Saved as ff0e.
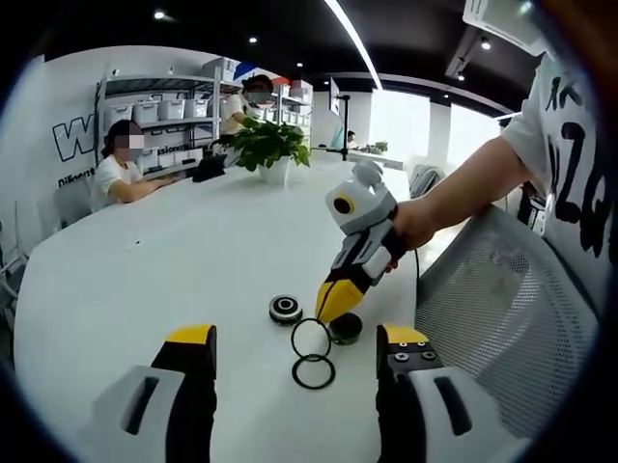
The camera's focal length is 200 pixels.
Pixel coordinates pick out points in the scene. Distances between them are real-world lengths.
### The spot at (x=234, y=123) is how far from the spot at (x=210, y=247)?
Approx. 124 cm.

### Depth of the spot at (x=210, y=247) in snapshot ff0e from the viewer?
Approx. 40 cm.

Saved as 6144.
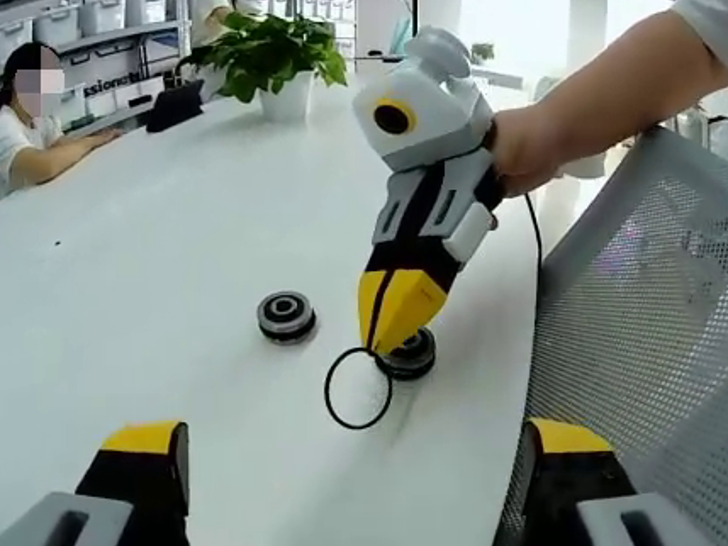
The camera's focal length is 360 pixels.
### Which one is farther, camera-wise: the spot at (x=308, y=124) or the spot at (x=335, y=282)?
The spot at (x=308, y=124).

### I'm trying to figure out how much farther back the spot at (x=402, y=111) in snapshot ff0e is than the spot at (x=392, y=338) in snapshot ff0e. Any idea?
Approx. 401 cm.

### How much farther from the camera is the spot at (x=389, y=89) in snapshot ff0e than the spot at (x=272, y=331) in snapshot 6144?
369 cm.

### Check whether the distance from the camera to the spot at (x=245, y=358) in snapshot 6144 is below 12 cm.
No.

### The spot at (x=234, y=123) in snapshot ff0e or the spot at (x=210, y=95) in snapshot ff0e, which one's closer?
The spot at (x=234, y=123) in snapshot ff0e.

